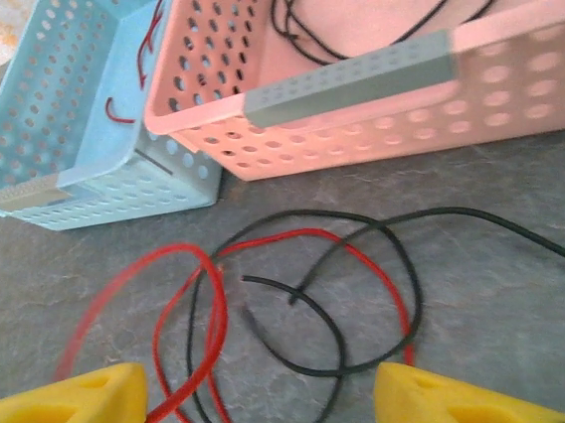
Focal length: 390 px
**The pink basket at (223, 69) — how far ahead of the fingertips along the approach axis? (Unit: centimetres) No need to be exact.**
21 cm

**Q: in the gripper frame, how should the end effector translate to align with the pink basket at (223, 69)? (Unit: centimetres) No need to be exact.**
2 cm left, 6 cm up

